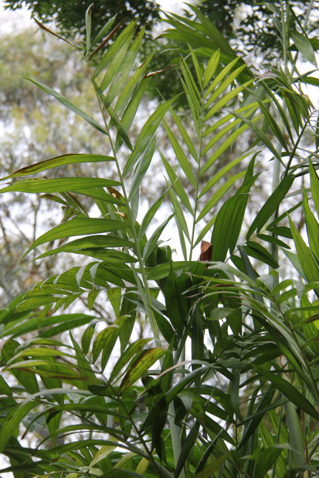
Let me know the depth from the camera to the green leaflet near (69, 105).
2.13 m

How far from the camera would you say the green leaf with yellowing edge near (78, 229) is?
2.02 m

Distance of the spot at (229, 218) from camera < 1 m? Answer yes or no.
no

